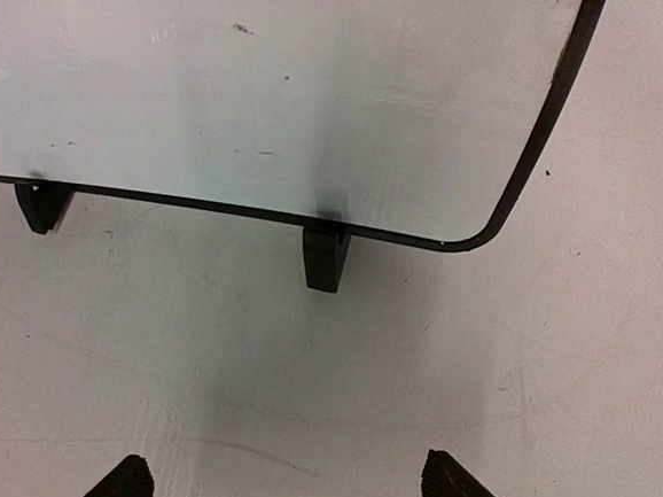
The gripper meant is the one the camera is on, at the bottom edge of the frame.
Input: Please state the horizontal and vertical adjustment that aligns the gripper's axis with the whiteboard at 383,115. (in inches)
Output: Right 1.0 in, up 3.2 in
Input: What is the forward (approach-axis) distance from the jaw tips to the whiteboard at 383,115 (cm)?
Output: About 5.6 cm
